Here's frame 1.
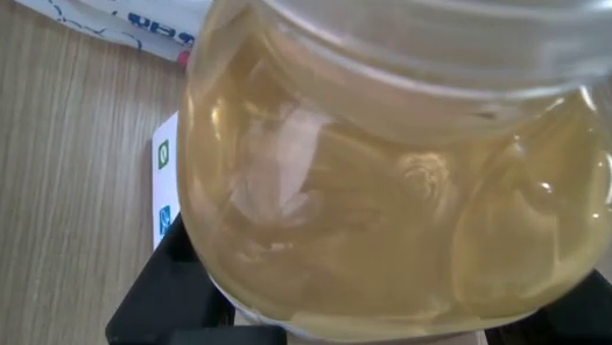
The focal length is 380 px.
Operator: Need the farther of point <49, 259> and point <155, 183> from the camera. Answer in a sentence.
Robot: Ranking point <49, 259> and point <155, 183> by depth, the farther comes out as point <155, 183>.
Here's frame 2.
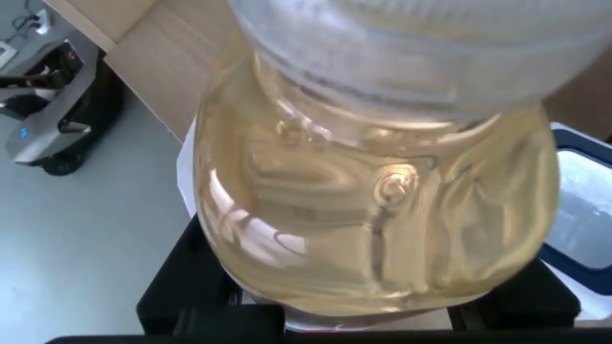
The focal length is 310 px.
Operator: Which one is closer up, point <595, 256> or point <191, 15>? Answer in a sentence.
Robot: The nearer to the camera, of point <595, 256> and point <191, 15>, is point <595, 256>.
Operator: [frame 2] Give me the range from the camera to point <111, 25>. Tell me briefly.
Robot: The camera depth at point <111, 25> is 48.9 cm.
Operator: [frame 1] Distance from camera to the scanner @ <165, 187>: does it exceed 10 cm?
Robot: yes
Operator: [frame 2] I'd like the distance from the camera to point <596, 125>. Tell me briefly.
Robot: Point <596, 125> sits 27.6 cm from the camera.
